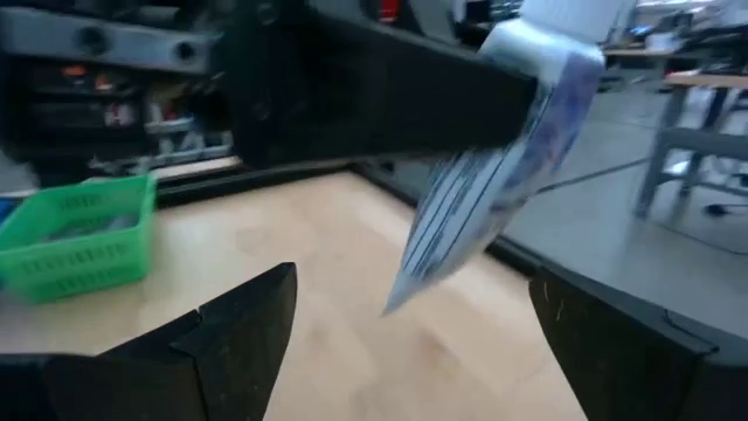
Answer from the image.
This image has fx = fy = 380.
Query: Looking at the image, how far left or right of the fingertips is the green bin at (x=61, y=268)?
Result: Left 27.5 centimetres
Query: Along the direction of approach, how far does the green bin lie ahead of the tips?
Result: Around 18.2 centimetres
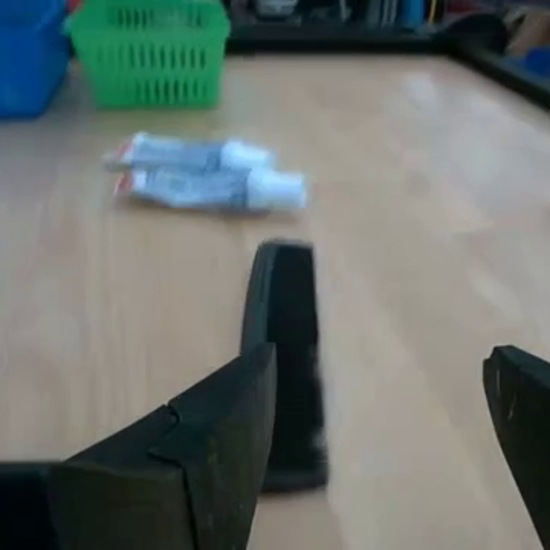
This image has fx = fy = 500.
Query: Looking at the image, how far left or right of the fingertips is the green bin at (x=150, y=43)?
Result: Left 14.1 centimetres
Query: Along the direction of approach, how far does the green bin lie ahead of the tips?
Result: Around 29.3 centimetres
